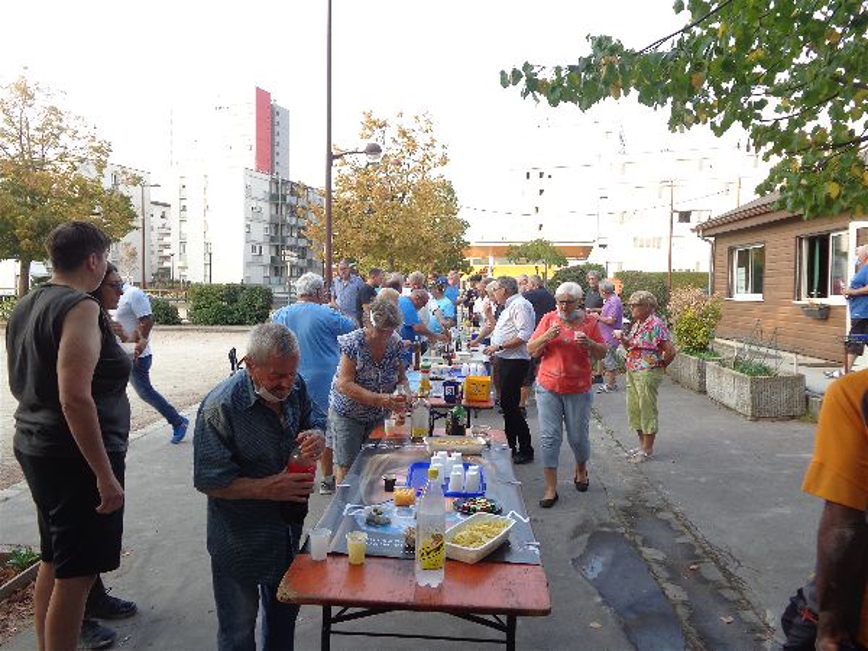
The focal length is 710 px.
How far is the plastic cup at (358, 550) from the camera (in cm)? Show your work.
Edge pixels: (357, 531), (355, 565)
True size: about 13.8 cm
Apparent size = sqrt((357 - 355)^2 + (565 - 531)^2) = 34 px
Distance = focal length * true size / apparent size = 710 * 13.8 / 34 = 288.2 cm
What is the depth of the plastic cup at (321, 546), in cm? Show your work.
Edge pixels: (320, 528), (317, 561)
True size: about 13.6 cm
Apparent size = sqrt((320 - 317)^2 + (561 - 528)^2) = 33 px
Distance = focal length * true size / apparent size = 710 * 13.6 / 33 = 292.6 cm
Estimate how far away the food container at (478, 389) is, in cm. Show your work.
Edge pixels: (463, 389), (490, 389)
True size: about 24.8 cm
Apparent size = 490 - 463 = 27 px
Distance = focal length * true size / apparent size = 710 * 24.8 / 27 = 652.1 cm
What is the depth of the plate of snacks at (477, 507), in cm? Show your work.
Edge pixels: (454, 507), (500, 505)
True size: about 22.1 cm
Apparent size = sqrt((500 - 454)^2 + (507 - 505)^2) = 46 px
Distance = focal length * true size / apparent size = 710 * 22.1 / 46 = 341.1 cm
